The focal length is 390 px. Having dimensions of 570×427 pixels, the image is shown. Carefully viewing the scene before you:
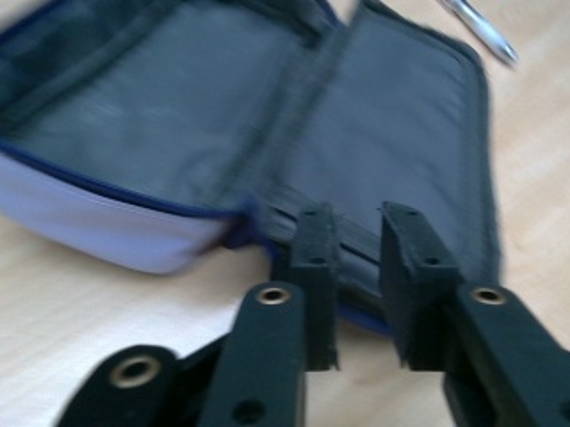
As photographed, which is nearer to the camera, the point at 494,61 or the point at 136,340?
the point at 136,340

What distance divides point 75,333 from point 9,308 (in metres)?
0.030

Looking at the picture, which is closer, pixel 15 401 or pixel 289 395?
pixel 289 395

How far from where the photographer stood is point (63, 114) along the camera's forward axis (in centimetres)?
20.1

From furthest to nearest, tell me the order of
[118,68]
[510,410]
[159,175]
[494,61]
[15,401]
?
[494,61] → [118,68] → [159,175] → [15,401] → [510,410]

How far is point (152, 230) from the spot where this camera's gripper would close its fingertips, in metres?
0.077

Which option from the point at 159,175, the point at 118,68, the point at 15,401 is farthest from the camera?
the point at 118,68

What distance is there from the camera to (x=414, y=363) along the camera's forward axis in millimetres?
78

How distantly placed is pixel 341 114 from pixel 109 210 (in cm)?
12.6

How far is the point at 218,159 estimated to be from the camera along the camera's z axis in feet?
0.642

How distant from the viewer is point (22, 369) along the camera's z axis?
145 mm

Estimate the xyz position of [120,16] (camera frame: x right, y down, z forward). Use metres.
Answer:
(-0.093, -0.112, 0.227)

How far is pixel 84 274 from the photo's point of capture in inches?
6.63

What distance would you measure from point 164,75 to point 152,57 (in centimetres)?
1.6

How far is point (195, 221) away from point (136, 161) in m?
0.068

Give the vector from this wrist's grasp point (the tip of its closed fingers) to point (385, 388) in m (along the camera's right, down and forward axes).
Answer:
(0.016, 0.055, 0.023)

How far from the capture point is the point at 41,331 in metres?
0.153

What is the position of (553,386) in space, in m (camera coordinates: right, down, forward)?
(0.035, 0.023, 0.047)

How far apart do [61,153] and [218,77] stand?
0.308 ft

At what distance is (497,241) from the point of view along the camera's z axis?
6.69 inches

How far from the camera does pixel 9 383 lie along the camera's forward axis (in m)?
0.142

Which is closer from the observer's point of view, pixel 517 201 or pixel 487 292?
pixel 487 292

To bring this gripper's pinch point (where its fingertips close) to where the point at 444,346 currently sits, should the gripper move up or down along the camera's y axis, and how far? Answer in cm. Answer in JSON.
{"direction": "down", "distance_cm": 1.9}

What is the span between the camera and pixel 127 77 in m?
0.222

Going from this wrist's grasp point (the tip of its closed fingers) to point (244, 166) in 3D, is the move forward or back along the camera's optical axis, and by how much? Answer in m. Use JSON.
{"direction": "forward", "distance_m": 0.081}

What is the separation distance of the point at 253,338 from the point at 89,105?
0.189m

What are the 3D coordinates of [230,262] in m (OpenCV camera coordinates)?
(-0.023, 0.021, 0.171)
